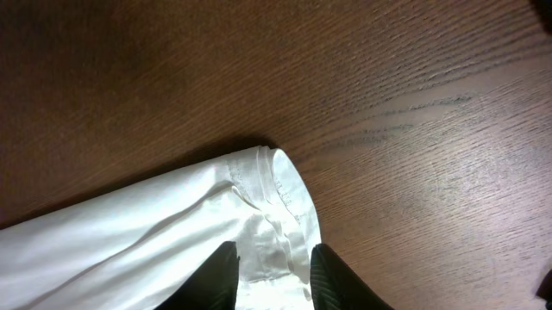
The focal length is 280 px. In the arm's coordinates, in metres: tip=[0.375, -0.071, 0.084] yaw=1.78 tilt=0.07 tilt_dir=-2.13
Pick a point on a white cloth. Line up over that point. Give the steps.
White cloth: pixel (106, 254)
Where the gripper would land: (281, 158)
Offset right in the picture ≈ -0.137 m
Offset up in the picture ≈ -0.087 m
Picture right, in the arm's axes = (cos(yaw), sin(yaw)) = (cos(1.78), sin(1.78)) = (-0.208, 0.978)
Picture up, in the arm's axes = (-sin(yaw), cos(yaw)) = (-0.978, -0.208)
Move = offset right × picture right + offset up × picture up = -0.137 × (-0.208, 0.978) + (-0.087) × (-0.978, -0.208) = (0.114, -0.116) m
New position = tip + move = (0.375, -0.071) + (0.114, -0.116) = (0.489, -0.187) m
Length of the move = √(0.114² + (-0.116)²) = 0.163 m
Lined up already (within 0.02 m)? 0.163 ≥ 0.02, so no
